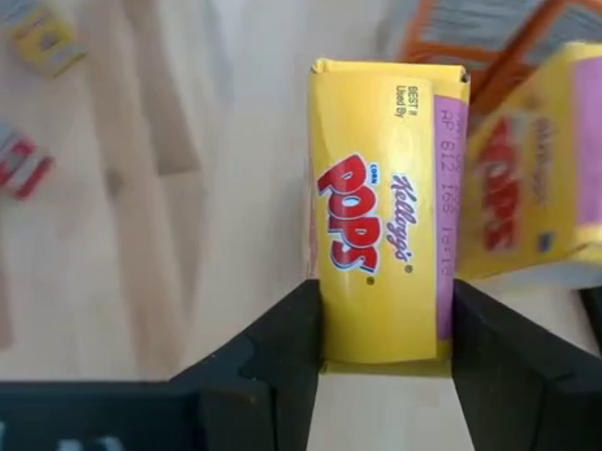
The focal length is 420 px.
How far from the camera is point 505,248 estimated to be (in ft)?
0.481

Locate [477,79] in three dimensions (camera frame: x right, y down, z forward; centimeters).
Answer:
(8.2, -6.8, 18.9)

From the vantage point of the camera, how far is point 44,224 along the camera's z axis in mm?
375

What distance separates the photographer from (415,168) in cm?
9.3

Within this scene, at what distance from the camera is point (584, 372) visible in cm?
5.8

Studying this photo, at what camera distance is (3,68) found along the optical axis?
40.4 cm

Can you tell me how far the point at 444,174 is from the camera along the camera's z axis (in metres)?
0.094

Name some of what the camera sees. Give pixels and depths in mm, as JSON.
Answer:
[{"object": "desk", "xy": [251, 160], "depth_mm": 238}]

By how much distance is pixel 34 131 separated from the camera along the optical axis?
39.2 cm

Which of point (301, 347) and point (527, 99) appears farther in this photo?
point (527, 99)

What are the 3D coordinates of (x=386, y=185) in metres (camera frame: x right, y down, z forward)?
(0.019, -0.009, 0.092)

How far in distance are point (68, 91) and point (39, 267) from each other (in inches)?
6.31

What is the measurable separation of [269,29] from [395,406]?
0.226 m

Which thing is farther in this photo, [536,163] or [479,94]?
[479,94]

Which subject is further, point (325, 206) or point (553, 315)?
point (553, 315)

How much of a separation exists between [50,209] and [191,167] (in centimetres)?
12.2

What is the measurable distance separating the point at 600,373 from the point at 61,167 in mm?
421

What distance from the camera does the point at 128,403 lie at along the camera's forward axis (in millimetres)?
35
